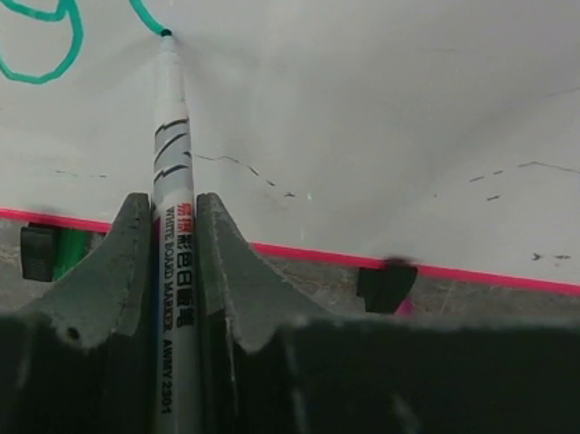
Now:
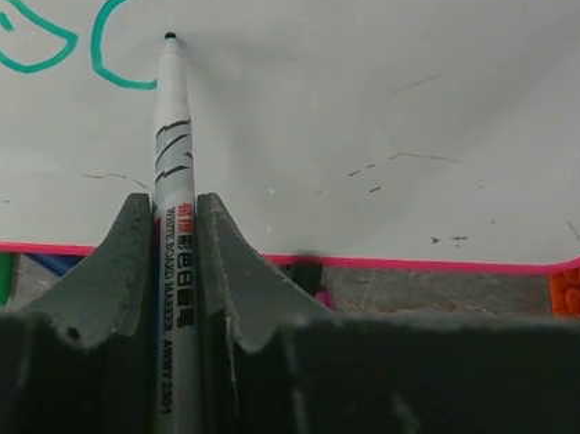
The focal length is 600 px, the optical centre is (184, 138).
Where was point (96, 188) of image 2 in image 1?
[203, 170]
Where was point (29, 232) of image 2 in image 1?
hidden
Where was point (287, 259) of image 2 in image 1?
[376, 264]
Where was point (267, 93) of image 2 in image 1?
[417, 84]
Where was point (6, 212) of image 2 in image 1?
[99, 187]
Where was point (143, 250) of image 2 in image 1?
on the gripper
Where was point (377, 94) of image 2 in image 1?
[530, 96]
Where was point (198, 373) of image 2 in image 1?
on the gripper
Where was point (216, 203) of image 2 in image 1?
on the gripper
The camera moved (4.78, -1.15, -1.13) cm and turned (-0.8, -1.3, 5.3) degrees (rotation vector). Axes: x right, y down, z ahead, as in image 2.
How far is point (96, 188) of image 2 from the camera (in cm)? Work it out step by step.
In image 1: (203, 170)
Lens distortion: small
Corrected for the turn = (203, 170) rotated by (0.8, 1.3, -5.3) degrees = (219, 159)
Shift in x = 219 - 96 = 123 px
Pixels from centre = 219 - 184 = 35 px
Depth = (focal length * move right - pixels from centre * move ahead) / shift = (600 * 4.78 - 35 * (-1.13)) / 123 = (2868 - (-39.55)) / 123 = 2907.55 / 123 = 23.6 cm
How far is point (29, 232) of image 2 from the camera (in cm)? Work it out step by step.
In image 1: hidden, so can't triangulate
Estimated depth ≈ 25.8 cm
